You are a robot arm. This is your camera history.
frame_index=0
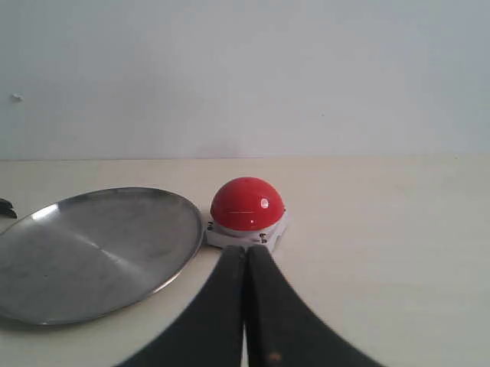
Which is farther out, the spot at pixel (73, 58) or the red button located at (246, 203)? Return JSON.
{"value": "spot at pixel (73, 58)"}
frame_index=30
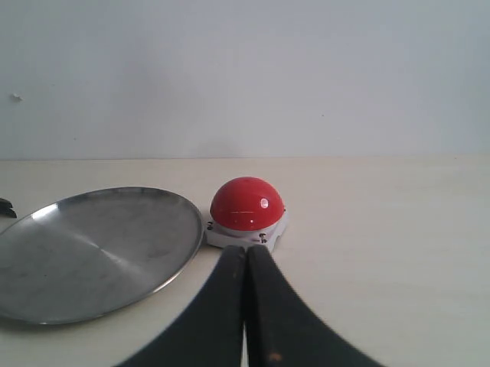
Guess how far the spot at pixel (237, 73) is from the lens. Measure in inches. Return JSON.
{"value_in": 25.7}
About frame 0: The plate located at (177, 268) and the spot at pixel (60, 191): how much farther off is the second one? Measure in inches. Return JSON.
{"value_in": 8.1}
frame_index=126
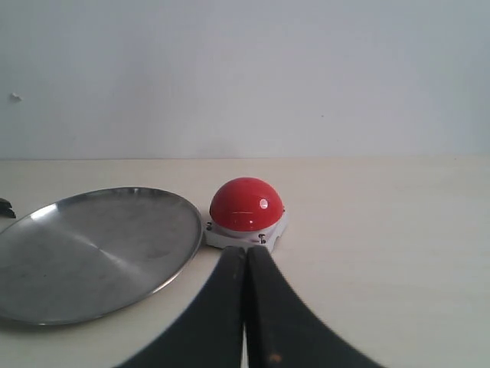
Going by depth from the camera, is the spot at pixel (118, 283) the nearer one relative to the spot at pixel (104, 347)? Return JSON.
{"value": false}
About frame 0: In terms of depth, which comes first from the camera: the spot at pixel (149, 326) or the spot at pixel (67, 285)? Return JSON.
{"value": "spot at pixel (149, 326)"}
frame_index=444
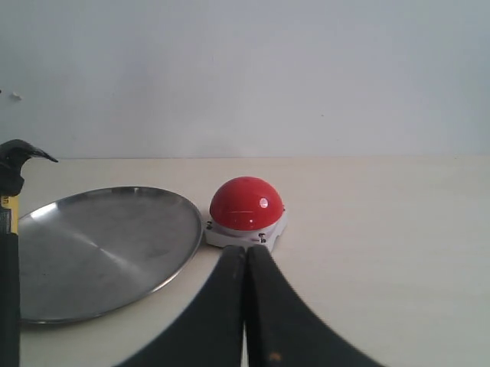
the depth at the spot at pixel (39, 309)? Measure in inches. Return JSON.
{"value_in": 15.3}
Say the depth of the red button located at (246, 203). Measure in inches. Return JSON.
{"value_in": 17.8}
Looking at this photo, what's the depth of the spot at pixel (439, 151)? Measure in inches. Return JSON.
{"value_in": 27.5}
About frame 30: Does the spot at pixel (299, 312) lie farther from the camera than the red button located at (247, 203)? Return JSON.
{"value": false}
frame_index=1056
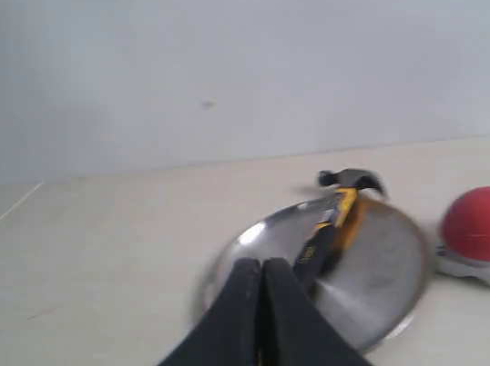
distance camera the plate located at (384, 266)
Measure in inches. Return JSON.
{"value_in": 20.1}
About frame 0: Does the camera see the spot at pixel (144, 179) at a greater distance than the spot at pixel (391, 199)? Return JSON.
{"value": true}
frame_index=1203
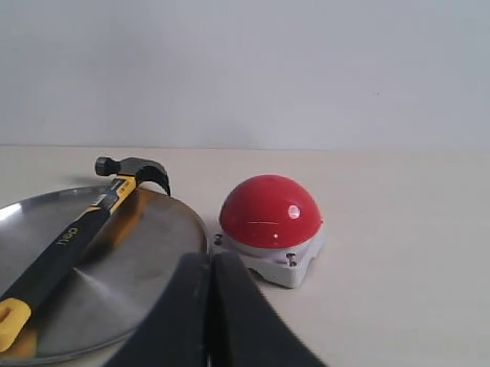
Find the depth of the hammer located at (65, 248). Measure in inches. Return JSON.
{"value_in": 18.4}
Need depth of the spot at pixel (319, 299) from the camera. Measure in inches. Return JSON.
{"value_in": 17.6}
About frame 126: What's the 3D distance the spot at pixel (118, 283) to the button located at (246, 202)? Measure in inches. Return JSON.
{"value_in": 6.7}
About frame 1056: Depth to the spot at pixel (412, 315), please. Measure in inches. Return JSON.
{"value_in": 16.7}
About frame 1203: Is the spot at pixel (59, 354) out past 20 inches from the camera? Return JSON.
{"value": false}
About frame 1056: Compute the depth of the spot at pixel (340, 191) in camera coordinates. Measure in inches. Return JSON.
{"value_in": 24.1}
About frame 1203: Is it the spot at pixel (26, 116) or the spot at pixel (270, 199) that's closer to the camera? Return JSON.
{"value": "spot at pixel (270, 199)"}
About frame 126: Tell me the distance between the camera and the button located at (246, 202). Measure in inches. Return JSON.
{"value_in": 17.8}
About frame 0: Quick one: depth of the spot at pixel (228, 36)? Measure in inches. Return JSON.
{"value_in": 24.5}
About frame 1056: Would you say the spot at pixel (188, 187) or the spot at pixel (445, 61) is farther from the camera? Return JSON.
{"value": "spot at pixel (188, 187)"}
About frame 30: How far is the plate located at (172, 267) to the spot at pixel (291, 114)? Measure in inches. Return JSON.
{"value_in": 14.4}
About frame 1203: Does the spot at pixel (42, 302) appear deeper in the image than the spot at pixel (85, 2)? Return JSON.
{"value": false}
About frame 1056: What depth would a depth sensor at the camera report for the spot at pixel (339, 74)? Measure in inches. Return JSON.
{"value_in": 26.6}
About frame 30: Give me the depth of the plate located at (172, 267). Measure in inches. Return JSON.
{"value_in": 17.1}
